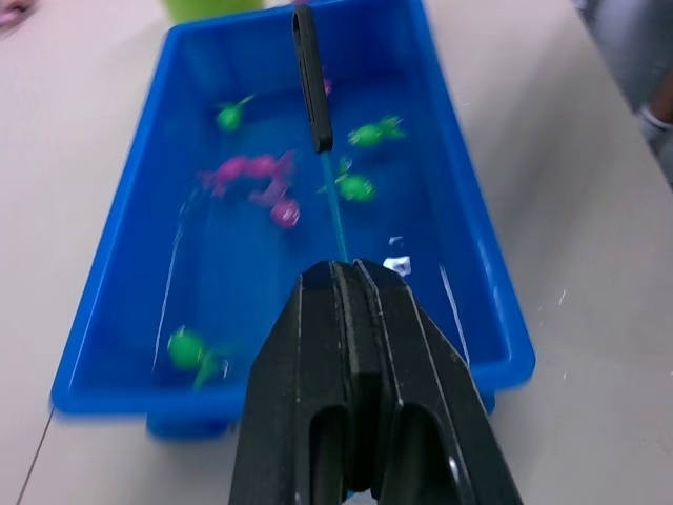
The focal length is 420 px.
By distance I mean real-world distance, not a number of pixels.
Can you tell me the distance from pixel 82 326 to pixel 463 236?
7.28 inches

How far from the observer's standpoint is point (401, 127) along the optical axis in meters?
0.291

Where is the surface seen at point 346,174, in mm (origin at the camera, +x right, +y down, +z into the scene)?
(8, -52, 274)

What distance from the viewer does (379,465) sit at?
6.2 cm

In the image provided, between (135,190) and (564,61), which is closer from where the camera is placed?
(135,190)

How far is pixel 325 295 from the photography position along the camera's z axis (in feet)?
0.227

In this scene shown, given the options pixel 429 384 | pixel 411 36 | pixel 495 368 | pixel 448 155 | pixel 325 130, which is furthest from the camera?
pixel 411 36

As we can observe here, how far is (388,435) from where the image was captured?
0.058 meters

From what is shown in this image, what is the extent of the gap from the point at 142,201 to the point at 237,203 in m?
0.061

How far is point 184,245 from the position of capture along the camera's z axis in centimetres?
26.6

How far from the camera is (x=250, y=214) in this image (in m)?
0.273

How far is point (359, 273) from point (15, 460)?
262 millimetres

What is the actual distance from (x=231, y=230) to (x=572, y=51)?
32.8 cm

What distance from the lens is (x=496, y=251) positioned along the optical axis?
182 mm

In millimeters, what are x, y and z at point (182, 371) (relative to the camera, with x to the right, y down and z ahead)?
(-83, 65, 223)

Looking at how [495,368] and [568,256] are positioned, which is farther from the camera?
[568,256]

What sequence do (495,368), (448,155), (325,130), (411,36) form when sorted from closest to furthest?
(325,130) < (495,368) < (448,155) < (411,36)

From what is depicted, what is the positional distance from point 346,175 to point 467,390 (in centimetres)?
22.5

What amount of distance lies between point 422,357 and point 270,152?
26.0cm

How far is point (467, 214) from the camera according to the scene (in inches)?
7.58

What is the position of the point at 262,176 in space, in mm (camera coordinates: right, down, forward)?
(-50, -53, 286)

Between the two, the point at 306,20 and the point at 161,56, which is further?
the point at 161,56

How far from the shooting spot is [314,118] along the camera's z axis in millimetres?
105
